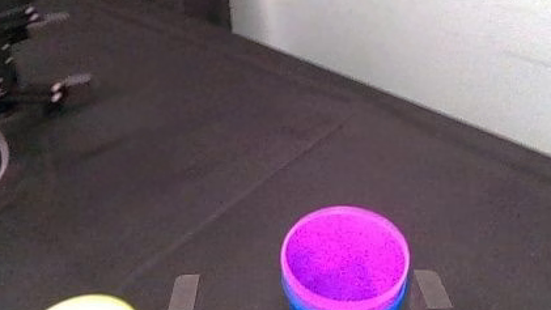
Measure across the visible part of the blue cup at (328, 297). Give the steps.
True size ~ 5.7 cm
Opposite edges: (286, 293), (401, 306)
Size in the image = sqrt((401 - 286)**2 + (306 - 293)**2) = 116 px
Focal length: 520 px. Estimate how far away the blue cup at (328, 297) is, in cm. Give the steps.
Distance = focal length * true size / size in the image = 520 * 5.7 / 116 = 25.6 cm
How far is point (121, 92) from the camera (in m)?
0.590
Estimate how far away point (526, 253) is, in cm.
37.2
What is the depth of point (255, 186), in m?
0.446
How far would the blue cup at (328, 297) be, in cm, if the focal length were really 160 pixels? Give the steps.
Distance = focal length * true size / size in the image = 160 * 5.7 / 116 = 7.9 cm
